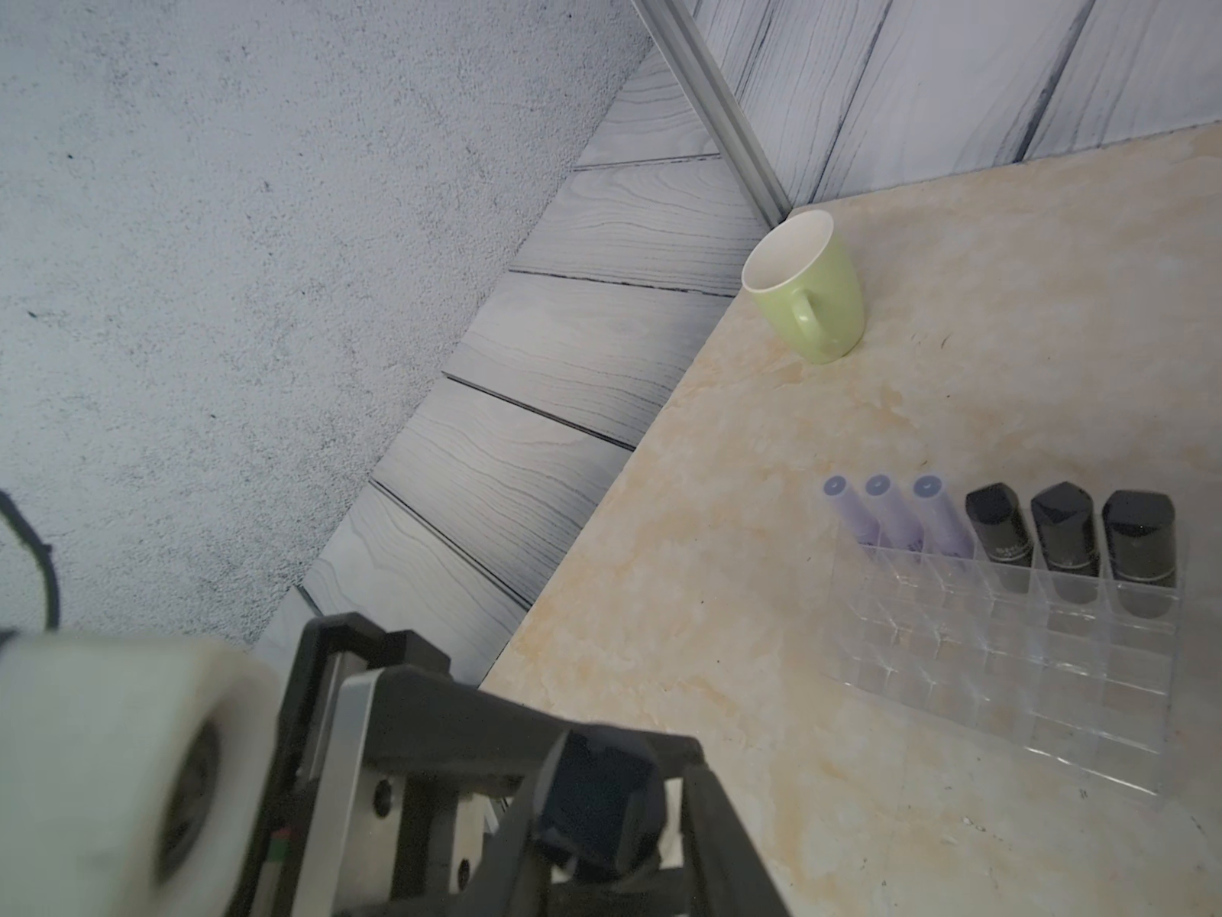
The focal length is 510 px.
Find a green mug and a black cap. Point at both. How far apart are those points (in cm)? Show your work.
Green mug: pixel (802, 284), depth: about 40.4 cm
Black cap: pixel (1138, 513), depth: about 19.8 cm
Difference in the image plane: about 16.7 cm
Depth difference = 40.4 - 19.8 = 20.6 cm
Straight-line distance = sqrt(difference in the image plane^2 + depth difference^2) = sqrt(16.7^2 + 20.6^2) = 26.5 cm
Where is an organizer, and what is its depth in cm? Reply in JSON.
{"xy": [1042, 666], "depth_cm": 26.6}
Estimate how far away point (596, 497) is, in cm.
64.9
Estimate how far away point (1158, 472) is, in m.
0.273
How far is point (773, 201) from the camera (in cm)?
62.5
